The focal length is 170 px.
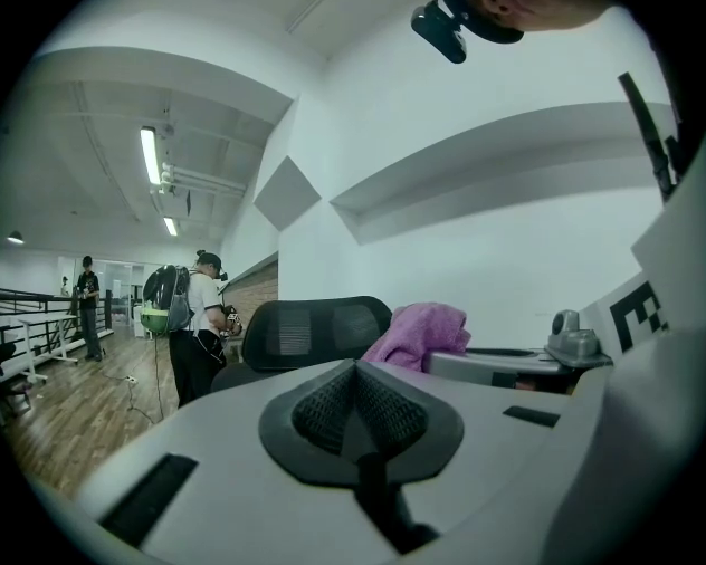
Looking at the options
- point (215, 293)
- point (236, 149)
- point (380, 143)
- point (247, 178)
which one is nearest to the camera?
point (380, 143)

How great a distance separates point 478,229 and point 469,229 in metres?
0.027

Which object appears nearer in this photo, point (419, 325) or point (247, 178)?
point (419, 325)

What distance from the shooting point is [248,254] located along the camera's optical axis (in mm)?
1656

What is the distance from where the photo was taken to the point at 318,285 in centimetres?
62.7

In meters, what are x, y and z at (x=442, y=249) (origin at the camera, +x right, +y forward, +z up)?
(0.286, 0.495, 0.105)

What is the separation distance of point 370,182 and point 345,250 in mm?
273

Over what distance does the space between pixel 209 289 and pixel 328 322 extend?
116.9 centimetres

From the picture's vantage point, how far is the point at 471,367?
100mm

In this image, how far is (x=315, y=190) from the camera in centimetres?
59.5

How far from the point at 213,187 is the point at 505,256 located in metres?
3.449

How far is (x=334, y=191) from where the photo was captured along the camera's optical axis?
0.607 metres

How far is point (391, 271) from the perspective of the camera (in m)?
0.625

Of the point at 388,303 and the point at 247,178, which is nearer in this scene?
the point at 388,303

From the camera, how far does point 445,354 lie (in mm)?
121

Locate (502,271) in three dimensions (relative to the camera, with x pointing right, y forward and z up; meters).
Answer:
(0.412, 0.377, 0.028)

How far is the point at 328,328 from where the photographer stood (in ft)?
1.440

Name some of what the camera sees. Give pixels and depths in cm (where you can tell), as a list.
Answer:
- backpack (185, 321)
- headrest (316, 332): 42.5 cm
- cloth (420, 334): 13.9 cm
